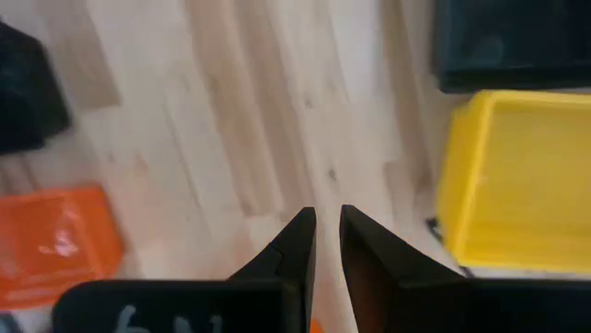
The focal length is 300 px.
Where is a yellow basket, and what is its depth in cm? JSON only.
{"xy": [513, 198], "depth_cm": 24.7}
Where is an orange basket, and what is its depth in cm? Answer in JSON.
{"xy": [60, 241], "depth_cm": 33.1}
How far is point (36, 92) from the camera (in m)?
0.270
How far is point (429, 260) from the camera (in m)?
0.066
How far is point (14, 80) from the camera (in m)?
0.254
